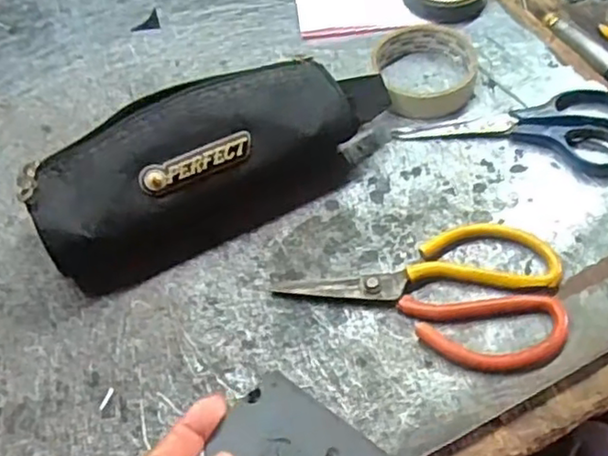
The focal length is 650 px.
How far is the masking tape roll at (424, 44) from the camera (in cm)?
52.2
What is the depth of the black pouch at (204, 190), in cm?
44.4
